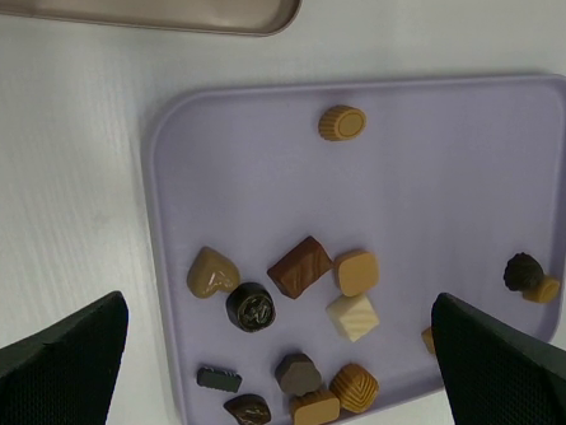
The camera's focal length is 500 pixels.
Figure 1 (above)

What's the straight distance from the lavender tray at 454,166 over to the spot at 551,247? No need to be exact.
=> 5in
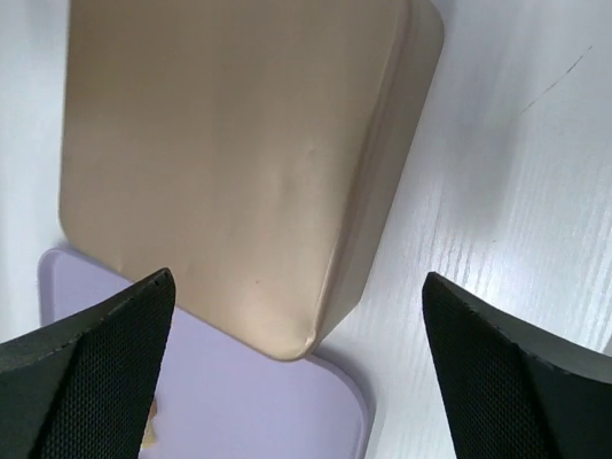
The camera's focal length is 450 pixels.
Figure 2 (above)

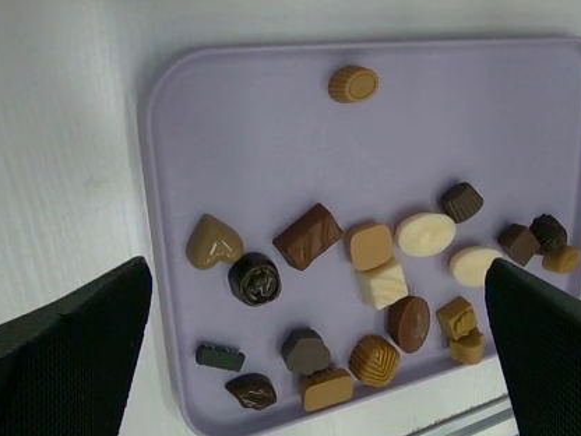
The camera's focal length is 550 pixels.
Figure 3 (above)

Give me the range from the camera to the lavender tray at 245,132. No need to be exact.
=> 11in
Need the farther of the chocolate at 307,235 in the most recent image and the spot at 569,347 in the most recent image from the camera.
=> The chocolate at 307,235 in the most recent image
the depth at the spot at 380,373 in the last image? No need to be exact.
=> 13in
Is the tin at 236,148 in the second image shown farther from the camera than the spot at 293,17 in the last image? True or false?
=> False
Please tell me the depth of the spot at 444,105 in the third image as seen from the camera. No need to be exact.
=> 13in
